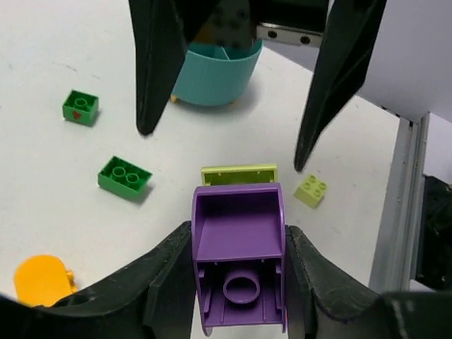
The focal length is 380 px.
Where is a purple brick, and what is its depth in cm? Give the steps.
Pixel: (238, 220)
Edges: (236, 184), (242, 325)
Apparent size = sqrt((242 - 236)^2 + (325 - 184)^2) = 141 px
Physical size: about 5.6 cm
Depth = focal length * physical size / apparent size = 380 * 5.6 / 141 = 15.1 cm
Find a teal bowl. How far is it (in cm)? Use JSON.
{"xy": [216, 73], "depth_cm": 47.2}
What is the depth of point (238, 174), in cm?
16.1
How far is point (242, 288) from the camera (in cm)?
14.8
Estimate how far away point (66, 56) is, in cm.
51.4
